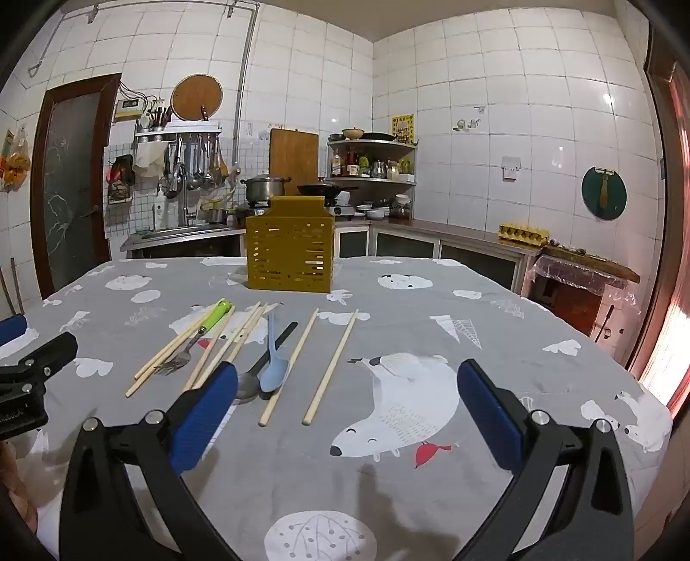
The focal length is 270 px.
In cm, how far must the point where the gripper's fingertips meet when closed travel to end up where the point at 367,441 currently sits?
9.4

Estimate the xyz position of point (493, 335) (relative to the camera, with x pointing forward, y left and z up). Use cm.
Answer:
(32.2, -20.3, -7.2)

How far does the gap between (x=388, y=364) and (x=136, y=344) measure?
311mm

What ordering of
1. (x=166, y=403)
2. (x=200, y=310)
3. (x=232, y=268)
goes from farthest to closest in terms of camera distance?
1. (x=232, y=268)
2. (x=200, y=310)
3. (x=166, y=403)

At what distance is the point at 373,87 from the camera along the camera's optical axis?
7.138 ft

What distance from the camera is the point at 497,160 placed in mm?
1534

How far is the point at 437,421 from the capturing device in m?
0.189

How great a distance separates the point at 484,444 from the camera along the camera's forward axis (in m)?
0.159

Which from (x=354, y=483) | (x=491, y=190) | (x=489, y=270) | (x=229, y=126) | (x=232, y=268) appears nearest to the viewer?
(x=354, y=483)

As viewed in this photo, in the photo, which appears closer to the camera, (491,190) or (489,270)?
(489,270)

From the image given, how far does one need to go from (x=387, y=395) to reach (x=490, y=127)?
6.718 feet

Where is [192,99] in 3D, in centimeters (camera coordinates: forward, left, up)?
(123.7, 102.9, 123.6)

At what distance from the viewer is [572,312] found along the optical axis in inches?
39.51

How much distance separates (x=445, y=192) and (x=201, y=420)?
7.146ft

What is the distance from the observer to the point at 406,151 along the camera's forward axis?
206.1 cm

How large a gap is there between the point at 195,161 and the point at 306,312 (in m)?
1.599

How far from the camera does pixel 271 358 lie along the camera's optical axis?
0.854ft

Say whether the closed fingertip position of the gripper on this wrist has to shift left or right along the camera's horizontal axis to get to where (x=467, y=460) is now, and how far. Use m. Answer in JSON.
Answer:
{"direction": "right", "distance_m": 0.087}

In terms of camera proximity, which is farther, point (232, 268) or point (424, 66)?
point (424, 66)

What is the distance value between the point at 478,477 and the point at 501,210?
6.248 ft

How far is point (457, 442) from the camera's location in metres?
0.166

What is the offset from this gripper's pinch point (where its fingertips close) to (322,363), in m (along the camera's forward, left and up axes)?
(0.140, 0.025, -0.047)

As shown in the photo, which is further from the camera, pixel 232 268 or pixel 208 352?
pixel 232 268

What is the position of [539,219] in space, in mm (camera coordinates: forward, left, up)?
(1401, -1299, 426)

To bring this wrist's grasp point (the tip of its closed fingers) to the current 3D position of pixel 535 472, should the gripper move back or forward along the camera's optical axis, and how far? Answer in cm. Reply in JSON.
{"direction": "back", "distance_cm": 9.1}

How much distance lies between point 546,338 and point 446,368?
0.185 metres

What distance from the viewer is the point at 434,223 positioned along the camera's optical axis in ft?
6.185
